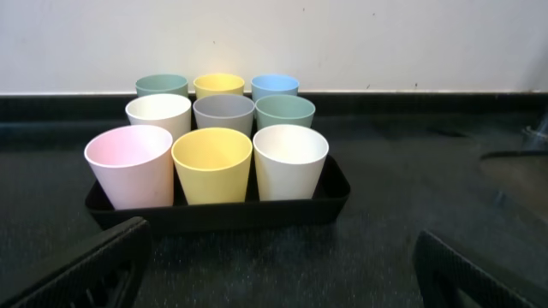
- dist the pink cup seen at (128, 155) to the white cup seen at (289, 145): 17 centimetres
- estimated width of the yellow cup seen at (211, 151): 6 centimetres
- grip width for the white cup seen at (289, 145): 6 centimetres
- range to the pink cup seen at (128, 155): 28 centimetres
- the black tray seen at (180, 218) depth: 26 centimetres
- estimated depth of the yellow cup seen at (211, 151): 29 centimetres
